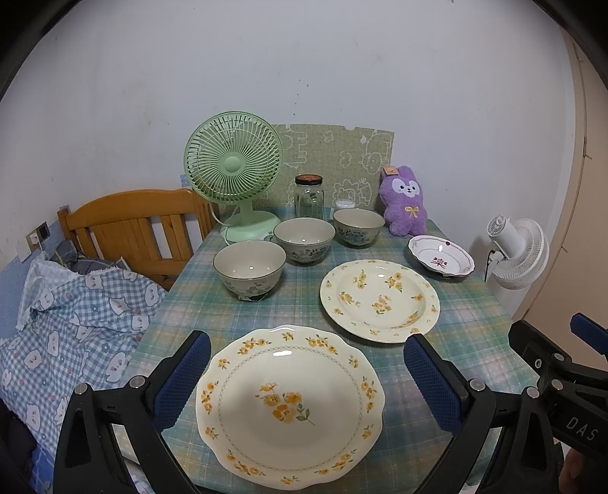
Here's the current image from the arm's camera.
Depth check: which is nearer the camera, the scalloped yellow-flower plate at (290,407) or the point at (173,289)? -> scalloped yellow-flower plate at (290,407)
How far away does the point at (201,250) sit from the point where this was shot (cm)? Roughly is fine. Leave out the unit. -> 55
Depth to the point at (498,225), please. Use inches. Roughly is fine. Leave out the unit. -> 23
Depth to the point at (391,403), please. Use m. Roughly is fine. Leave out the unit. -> 0.25
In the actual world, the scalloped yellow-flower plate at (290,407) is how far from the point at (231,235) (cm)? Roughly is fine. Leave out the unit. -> 46
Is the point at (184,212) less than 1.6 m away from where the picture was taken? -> yes
